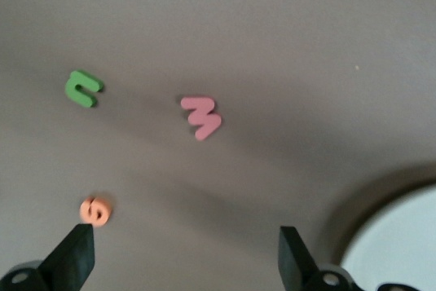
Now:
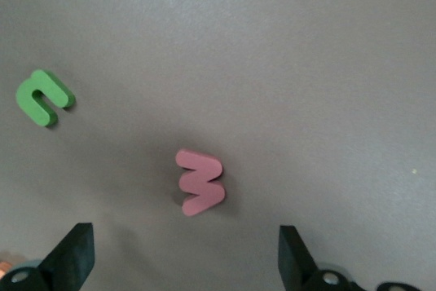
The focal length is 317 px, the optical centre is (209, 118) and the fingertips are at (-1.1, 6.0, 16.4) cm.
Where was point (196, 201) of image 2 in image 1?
[202, 129]
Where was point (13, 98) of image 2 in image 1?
[63, 94]
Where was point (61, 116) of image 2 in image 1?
[98, 97]
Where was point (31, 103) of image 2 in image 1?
[76, 94]
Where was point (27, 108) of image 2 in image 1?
[75, 98]
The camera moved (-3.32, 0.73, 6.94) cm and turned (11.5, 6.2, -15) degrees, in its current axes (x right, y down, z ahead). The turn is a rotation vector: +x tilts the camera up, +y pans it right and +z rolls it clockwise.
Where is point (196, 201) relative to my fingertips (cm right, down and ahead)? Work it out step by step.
Match in image 1: (202, 129)
Lens distortion: small
Without the rotation = (202, 129) rotated by (-11.5, -6.2, 15) degrees = (156, 187)
Shift in x = 156 - 196 = -40 px
Pixels from centre = 156 - 209 = -53 px
Depth = (focal length * move right - pixels from centre * move ahead) / shift = (317 * (-3.32) - (-53) * 6.94) / (-40) = (-1052.44 - (-367.82)) / (-40) = -684.62 / (-40) = 17.1 cm
Right of the camera = (x - centre x) * depth / focal length = (196 - 209) * 17.1 / 317 = -0.7 cm
Down from the camera = (y - centre y) * depth / focal length = (201 - 118) * 17.1 / 317 = 4.5 cm
Offset = (right, down, depth) - fingertips = (-0.7, 4.5, 17.1) - (-1.1, 6.0, 16.4) = (0.4, -1.5, 0.7) cm
Would closing now pinch that exact spot? maybe
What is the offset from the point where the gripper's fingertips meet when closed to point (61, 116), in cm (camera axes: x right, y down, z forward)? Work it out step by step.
Match in image 1: (98, 97)
Lens distortion: small, but the parallax is too slight for a reliable depth
Depth: about 17.5 cm
Right of the camera = (x - centre x) * depth / focal length = (61 - 209) * 17.5 / 317 = -8.2 cm
Down from the camera = (y - centre y) * depth / focal length = (116 - 118) * 17.5 / 317 = -0.1 cm
Offset = (right, down, depth) - fingertips = (-8.2, -0.1, 17.5) - (-1.1, 6.0, 16.4) = (-7.1, -6.1, 1.1) cm
Would closing now pinch that exact spot? no
